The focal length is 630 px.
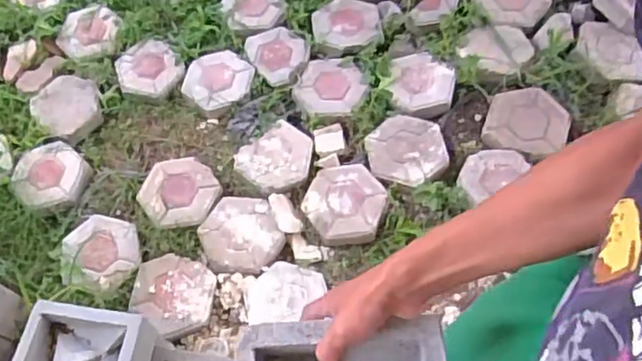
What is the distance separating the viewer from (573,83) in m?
1.69

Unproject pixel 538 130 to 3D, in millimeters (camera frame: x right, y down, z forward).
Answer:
(547, -129, 1622)

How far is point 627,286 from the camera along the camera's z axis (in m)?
0.31

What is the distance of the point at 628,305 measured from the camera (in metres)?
0.30

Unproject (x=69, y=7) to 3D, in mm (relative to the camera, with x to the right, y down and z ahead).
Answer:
(-775, -534, 1855)

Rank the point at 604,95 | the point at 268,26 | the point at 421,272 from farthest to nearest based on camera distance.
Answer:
1. the point at 268,26
2. the point at 604,95
3. the point at 421,272

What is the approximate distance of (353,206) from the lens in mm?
1579

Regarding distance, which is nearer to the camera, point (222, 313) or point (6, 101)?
point (222, 313)

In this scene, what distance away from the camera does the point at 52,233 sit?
1.55m

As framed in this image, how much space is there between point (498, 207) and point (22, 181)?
1.44 metres

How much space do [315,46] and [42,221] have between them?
0.88 m

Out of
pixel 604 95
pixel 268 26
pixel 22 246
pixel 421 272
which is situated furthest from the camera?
pixel 268 26

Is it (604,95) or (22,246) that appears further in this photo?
(604,95)

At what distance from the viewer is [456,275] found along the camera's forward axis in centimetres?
55.3

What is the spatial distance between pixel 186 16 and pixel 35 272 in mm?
864

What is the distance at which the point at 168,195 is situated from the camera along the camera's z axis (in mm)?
1583

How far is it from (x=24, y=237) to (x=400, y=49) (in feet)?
3.68

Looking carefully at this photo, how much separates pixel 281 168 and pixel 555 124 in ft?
2.32

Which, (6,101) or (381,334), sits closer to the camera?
(381,334)

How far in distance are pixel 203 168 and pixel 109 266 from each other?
1.122 ft

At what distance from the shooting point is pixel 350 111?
1697 millimetres

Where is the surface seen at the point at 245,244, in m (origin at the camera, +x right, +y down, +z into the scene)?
(-0.186, 0.156, 1.539)

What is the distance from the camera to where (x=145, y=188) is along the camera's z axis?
158.5 cm
